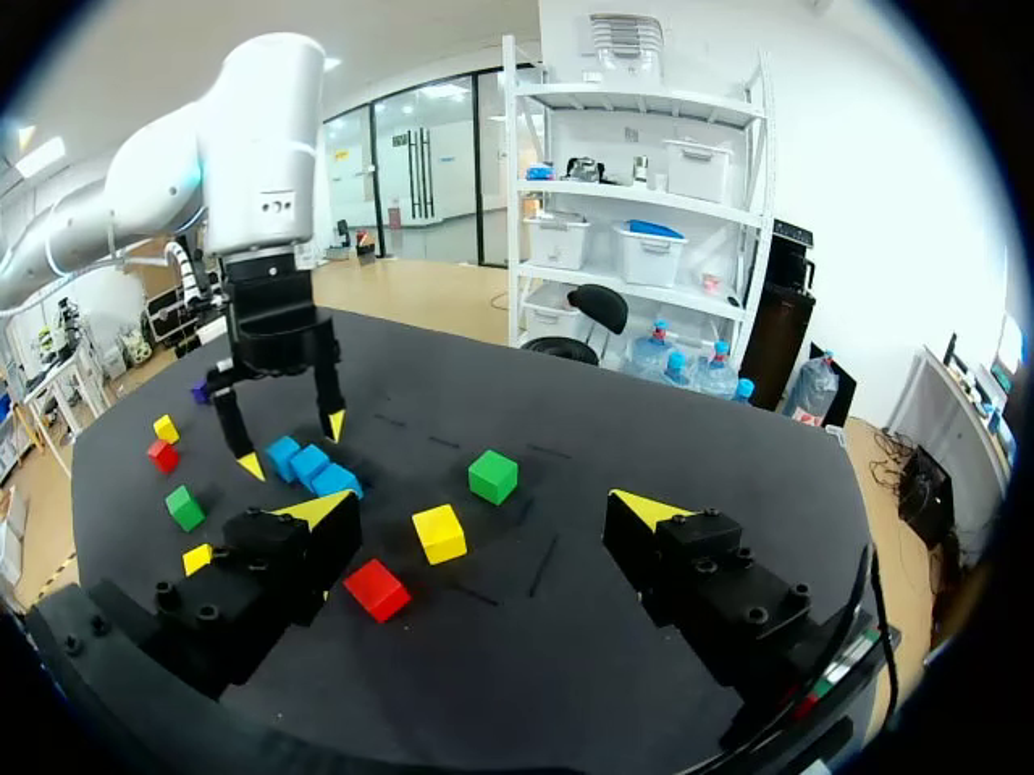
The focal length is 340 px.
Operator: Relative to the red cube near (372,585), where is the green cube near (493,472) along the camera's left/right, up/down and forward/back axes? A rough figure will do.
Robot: 8 cm to the right, 6 cm up, 9 cm forward
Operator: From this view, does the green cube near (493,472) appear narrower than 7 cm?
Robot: yes
